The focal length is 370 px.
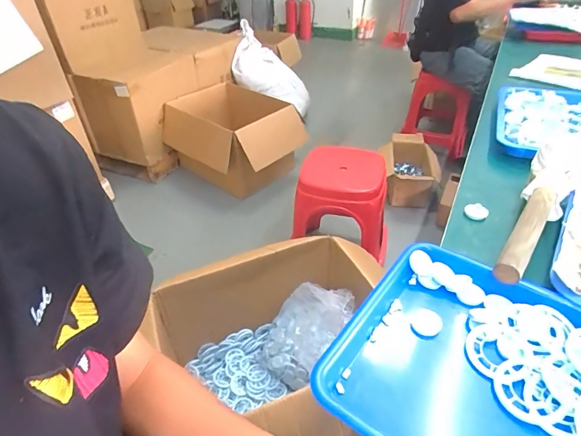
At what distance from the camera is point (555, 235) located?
18.74 inches

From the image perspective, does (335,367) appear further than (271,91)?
No

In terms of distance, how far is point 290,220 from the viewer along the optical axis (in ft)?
5.93

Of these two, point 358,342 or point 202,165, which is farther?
point 202,165

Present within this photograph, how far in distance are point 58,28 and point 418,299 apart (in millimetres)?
2035

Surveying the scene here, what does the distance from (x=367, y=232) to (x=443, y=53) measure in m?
1.06

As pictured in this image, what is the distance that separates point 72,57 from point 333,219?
1.43 metres

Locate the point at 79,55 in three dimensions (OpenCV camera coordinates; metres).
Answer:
(-0.981, -0.755, 1.739)

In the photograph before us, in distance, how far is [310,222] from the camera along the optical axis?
1.66 meters

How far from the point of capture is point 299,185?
1.21 meters

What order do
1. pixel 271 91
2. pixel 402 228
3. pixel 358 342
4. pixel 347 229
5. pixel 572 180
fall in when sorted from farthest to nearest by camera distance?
pixel 271 91 → pixel 402 228 → pixel 347 229 → pixel 572 180 → pixel 358 342

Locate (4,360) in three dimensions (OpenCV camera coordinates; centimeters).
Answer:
(-15.5, 7.7, 20.5)

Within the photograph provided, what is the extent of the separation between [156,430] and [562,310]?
16.38 inches

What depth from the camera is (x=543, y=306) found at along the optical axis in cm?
39.6

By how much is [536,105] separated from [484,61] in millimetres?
1290

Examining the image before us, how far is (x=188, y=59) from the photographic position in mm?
2093

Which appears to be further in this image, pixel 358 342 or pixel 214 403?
pixel 358 342

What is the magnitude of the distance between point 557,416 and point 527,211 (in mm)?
252

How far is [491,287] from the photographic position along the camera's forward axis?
43.4 centimetres

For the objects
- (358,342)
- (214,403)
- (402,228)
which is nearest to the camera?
(214,403)

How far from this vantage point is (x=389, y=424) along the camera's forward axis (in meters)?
0.34

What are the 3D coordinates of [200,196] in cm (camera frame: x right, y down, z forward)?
(-48.1, -11.4, 200.0)

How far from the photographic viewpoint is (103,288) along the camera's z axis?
28.4cm
